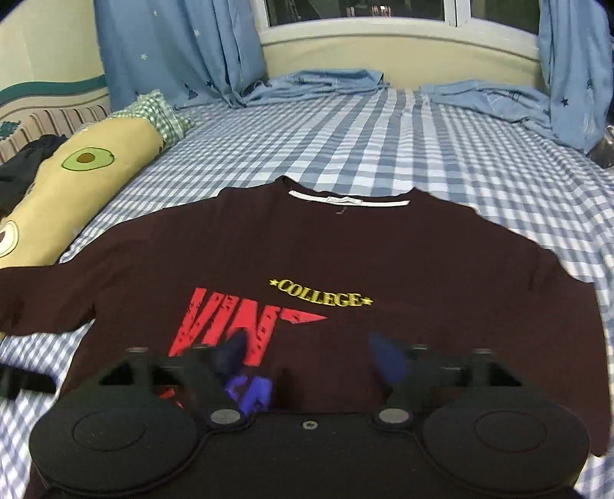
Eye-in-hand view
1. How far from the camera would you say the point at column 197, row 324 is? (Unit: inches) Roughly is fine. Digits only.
11
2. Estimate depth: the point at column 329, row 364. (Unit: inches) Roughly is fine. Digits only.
9
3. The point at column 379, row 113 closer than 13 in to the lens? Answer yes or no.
No.
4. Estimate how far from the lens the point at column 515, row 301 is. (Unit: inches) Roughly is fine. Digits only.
9
